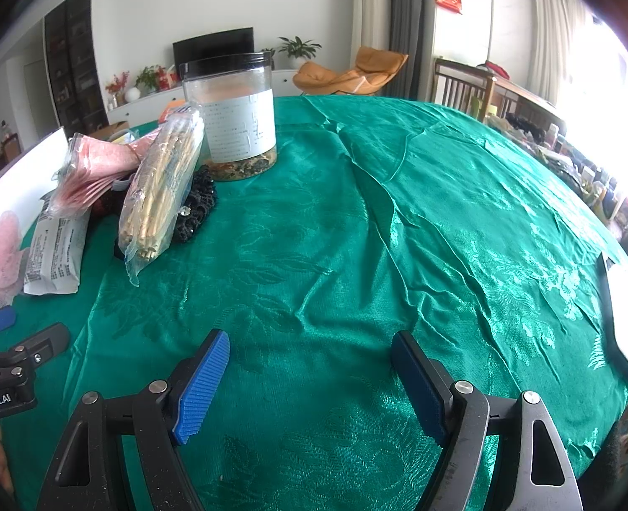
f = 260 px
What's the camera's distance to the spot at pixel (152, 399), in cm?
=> 6
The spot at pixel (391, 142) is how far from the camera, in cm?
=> 30
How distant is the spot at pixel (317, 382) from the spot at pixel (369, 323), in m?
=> 0.04
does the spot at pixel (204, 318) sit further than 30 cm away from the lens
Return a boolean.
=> False
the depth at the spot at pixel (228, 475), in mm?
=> 72
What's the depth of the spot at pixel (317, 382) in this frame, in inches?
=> 4
